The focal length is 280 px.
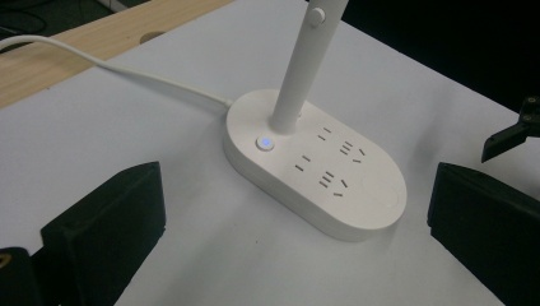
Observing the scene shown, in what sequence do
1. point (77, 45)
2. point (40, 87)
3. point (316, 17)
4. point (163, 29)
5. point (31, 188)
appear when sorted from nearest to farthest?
point (316, 17), point (31, 188), point (40, 87), point (77, 45), point (163, 29)

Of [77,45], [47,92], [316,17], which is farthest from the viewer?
[77,45]

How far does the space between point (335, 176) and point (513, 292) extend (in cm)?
17.3

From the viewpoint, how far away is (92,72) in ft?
0.938

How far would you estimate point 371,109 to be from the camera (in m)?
0.347

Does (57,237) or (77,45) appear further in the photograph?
(77,45)

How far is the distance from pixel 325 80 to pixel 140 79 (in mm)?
220

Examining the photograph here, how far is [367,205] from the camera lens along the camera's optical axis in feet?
0.742

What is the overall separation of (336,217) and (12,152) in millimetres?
264

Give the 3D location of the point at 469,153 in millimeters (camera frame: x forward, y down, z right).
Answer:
(339, 0, 246)

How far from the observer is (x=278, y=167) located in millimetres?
230

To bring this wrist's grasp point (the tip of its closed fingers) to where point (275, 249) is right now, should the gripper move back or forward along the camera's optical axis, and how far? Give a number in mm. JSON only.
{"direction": "forward", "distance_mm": 107}

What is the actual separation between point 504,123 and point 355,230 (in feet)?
1.109

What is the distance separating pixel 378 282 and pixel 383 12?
0.460 m

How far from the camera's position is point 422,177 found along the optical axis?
29.9 centimetres

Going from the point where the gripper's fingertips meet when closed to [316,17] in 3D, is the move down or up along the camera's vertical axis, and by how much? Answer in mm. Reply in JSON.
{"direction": "up", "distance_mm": 88}

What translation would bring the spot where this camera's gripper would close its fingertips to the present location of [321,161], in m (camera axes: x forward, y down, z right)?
(0.129, 0.000, 0.035)

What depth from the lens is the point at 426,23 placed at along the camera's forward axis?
0.486 meters

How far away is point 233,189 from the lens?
0.796 ft

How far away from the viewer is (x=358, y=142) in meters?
0.266

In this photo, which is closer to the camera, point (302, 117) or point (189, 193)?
point (189, 193)

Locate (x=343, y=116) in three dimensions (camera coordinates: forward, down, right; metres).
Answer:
(0.328, -0.043, 0.087)

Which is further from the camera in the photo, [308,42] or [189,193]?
[189,193]

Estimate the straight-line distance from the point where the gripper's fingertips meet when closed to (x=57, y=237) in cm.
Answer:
8.0

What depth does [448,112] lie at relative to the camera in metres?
0.379

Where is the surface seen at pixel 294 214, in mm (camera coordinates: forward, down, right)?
(241, 54, 22)

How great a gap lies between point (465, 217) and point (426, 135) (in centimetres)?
30.3
